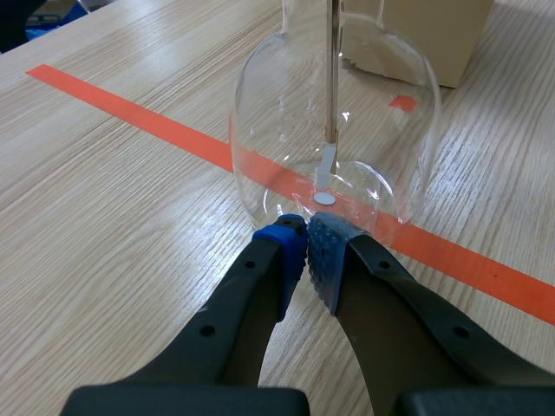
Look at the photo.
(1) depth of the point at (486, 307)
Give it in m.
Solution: about 0.156 m
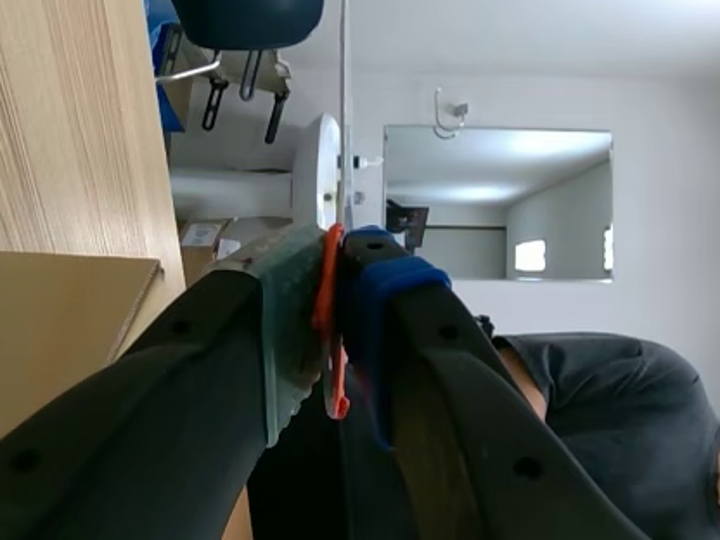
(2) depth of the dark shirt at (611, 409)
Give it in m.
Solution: about 0.892 m
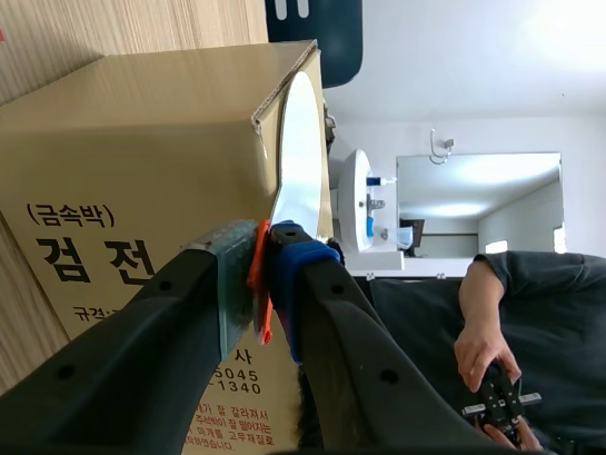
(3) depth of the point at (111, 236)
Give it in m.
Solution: about 0.152 m
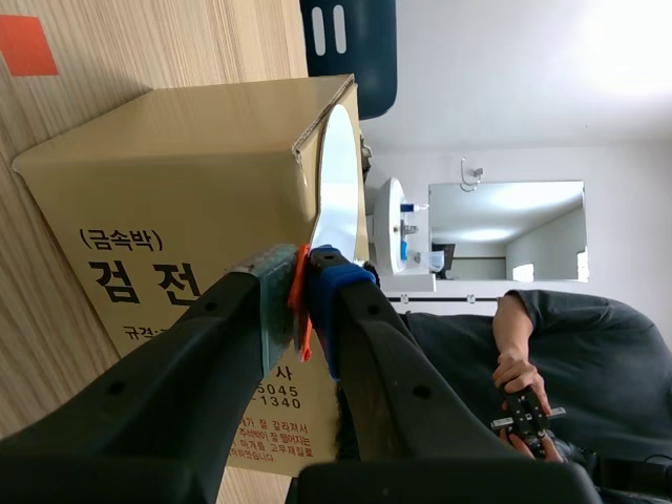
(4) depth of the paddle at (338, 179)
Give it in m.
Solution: about 0.149 m
